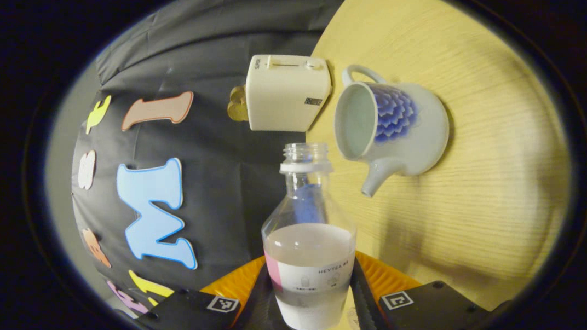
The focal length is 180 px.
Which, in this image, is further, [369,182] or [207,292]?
[369,182]

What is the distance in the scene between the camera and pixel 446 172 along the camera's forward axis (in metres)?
0.11

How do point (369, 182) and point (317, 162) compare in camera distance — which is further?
point (369, 182)

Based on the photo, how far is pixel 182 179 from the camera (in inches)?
16.97

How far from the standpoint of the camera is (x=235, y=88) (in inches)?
13.62

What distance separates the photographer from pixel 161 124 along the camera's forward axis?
446 millimetres

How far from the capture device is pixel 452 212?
0.10m

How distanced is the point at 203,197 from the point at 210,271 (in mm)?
267

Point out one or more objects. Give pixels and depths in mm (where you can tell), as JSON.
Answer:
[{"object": "white toaster", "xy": [285, 93], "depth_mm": 288}, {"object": "clear water bottle", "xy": [309, 252]}, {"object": "white teapot", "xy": [403, 126], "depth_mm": 103}]

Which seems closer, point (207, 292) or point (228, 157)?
point (207, 292)

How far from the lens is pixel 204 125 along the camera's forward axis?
47.0 cm

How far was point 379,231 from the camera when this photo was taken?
195 millimetres

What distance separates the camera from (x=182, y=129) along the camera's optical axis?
45.6 cm

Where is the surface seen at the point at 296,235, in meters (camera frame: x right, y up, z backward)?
(0.001, -0.043, -0.088)

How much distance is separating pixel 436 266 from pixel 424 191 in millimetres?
89

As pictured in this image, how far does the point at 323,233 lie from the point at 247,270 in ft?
0.22

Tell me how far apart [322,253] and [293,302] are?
0.181 ft

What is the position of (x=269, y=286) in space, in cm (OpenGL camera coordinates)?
(-1.9, -9.6, -9.5)
